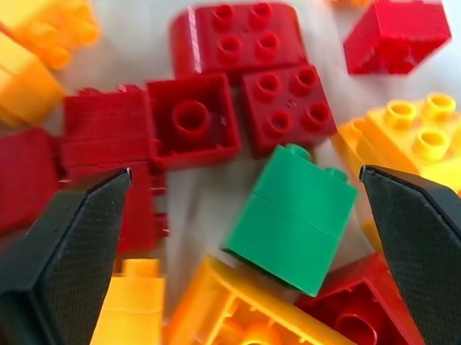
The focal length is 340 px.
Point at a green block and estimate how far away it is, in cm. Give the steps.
Pixel: (287, 232)
Opposite edges: (269, 272), (322, 169)
Apparent size = sqrt((322 - 269)^2 + (272 - 169)^2) = 116 px
Physical size: about 3.9 cm
Depth = focal length * physical size / apparent size = 340 * 3.9 / 116 = 11.4 cm
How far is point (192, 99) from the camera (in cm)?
12.7
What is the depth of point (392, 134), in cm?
11.7
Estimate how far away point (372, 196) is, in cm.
9.7
